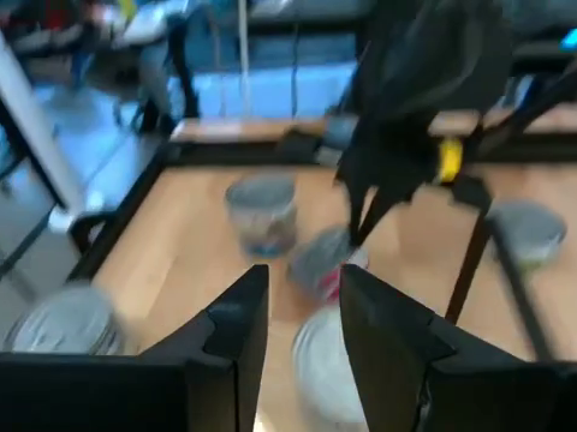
What distance separates the spot at pixel (453, 108) from the camera (cm)? Leave out the unit. -> 24
how far away is the spot at pixel (88, 151) from the camera in this shot
[cm] Leave out the unit. -> 265
Who's farther from the camera here, the spot at pixel (52, 256) or the spot at pixel (358, 385)? -> spot at pixel (52, 256)
What's the depth to the spot at pixel (177, 378) (cm)? Leave out the unit. -> 3
Given 400 cm, is the spot at pixel (21, 216) nearer the camera than that? -> yes
What's the length of the vector from the spot at pixel (88, 151) to the spot at pixel (453, 108) (cm)? Leave out the unit. -> 287
Now find how far the spot at pixel (21, 216) is from the spot at pixel (177, 378). [cm] Leave out the unit. -> 255
